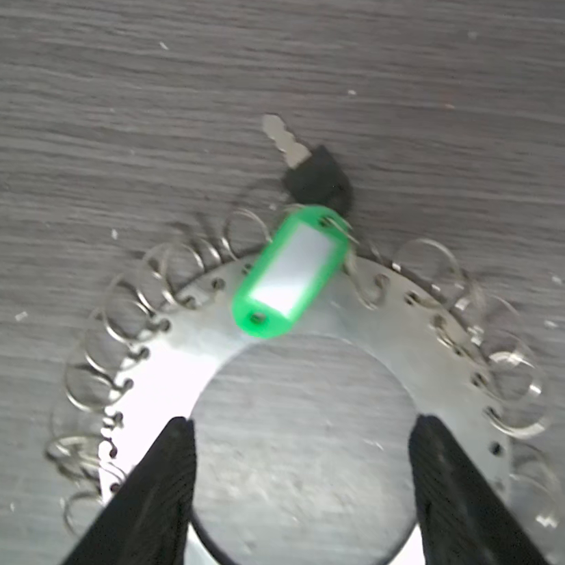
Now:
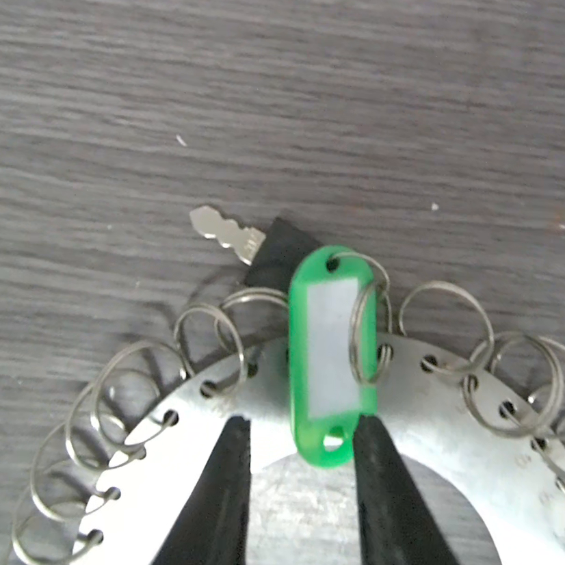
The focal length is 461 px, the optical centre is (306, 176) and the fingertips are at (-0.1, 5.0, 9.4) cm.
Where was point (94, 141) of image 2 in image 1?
[100, 47]
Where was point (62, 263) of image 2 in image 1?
[78, 137]
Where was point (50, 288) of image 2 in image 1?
[69, 156]
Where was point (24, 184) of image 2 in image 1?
[50, 79]
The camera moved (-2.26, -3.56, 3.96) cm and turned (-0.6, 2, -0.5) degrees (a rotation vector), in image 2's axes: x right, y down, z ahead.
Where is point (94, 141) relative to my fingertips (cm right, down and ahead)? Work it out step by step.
Match in image 1: (100, 47)
Lens distortion: small, but non-square pixels can throw off triangulation
Estimated depth: about 11.6 cm
Right of the camera = (x - centre x) * depth / focal length = (94 - 306) * 11.6 / 461 = -5.3 cm
Down from the camera = (y - centre y) * depth / focal length = (141 - 176) * 11.6 / 461 = -0.9 cm
From the fingertips = (right, down, depth) - fingertips = (-5.3, -0.9, 11.6) - (-0.1, 5.0, 9.4) = (-5.2, -5.9, 2.2) cm
Is that point where the fingertips would close? no
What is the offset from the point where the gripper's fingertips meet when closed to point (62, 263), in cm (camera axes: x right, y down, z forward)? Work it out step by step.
Match in image 1: (78, 137)
Lens distortion: small
Corrected for the turn = (78, 137) rotated by (0.6, -2, 0.5) degrees = (58, 129)
Shift in y = 129 - 263 = -134 px
Pixels from centre = 129 - 176 = -47 px
Depth = (focal length * move down - pixels from centre * move ahead) / shift = (461 * (-3.56) - (-47) * 3.96) / (-134) = (-1641.16 - (-186.12)) / (-134) = -1455.04 / (-134) = 10.9 cm
Right of the camera = (x - centre x) * depth / focal length = (62 - 306) * 10.9 / 461 = -5.8 cm
Down from the camera = (y - centre y) * depth / focal length = (263 - 176) * 10.9 / 461 = 2.1 cm
From the fingertips = (right, down, depth) - fingertips = (-5.8, 2.1, 10.9) - (-0.1, 5.0, 9.4) = (-5.7, -2.9, 1.5) cm
Is that point where the fingertips would close? no
